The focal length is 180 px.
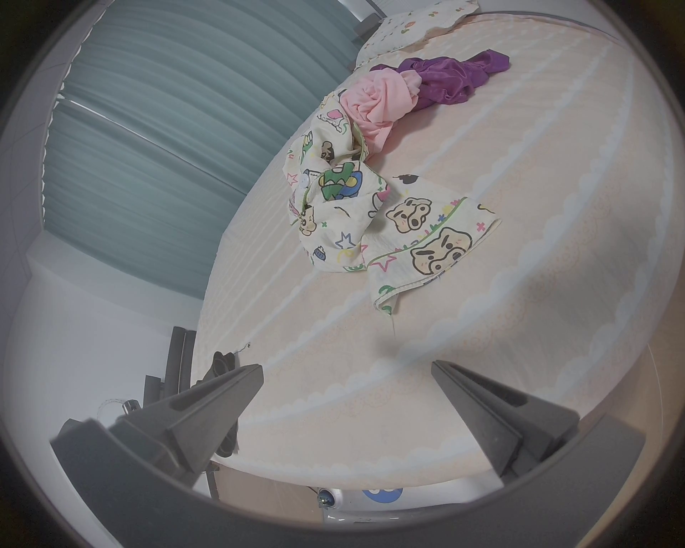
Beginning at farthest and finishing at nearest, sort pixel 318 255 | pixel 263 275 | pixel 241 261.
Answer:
pixel 241 261, pixel 263 275, pixel 318 255

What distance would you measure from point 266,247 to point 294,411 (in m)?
0.360

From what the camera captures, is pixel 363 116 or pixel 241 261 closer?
pixel 363 116

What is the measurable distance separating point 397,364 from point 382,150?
29.0 cm

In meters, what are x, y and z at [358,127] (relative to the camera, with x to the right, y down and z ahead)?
(0.023, -0.205, 0.215)

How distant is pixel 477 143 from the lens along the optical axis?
0.144 metres

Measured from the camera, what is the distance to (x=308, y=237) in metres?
0.204

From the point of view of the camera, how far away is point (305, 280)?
26.3 centimetres

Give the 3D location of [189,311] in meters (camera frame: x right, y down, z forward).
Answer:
(-1.941, 0.471, 1.919)

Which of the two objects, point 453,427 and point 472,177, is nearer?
point 453,427

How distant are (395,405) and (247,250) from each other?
57.9 centimetres

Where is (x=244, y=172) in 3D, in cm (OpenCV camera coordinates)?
(-82.0, -85.2, 132.1)

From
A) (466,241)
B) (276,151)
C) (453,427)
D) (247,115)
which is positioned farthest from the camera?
(276,151)

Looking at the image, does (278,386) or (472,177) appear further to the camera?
(278,386)

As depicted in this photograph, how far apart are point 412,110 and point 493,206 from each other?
0.817ft

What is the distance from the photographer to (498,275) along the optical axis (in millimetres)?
106

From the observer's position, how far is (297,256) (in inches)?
12.06

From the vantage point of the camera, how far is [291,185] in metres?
0.313

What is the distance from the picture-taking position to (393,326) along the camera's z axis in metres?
0.150

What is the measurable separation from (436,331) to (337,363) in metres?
0.101

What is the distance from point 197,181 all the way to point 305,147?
166.5 centimetres

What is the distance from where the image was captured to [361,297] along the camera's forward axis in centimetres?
18.4

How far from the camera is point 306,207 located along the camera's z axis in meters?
0.212
